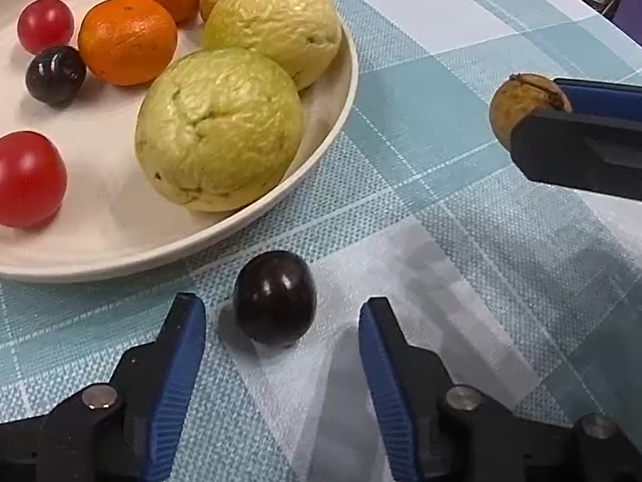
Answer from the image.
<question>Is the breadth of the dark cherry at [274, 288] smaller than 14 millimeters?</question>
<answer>no</answer>
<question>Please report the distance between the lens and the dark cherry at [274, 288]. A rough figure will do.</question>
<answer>14 centimeters</answer>
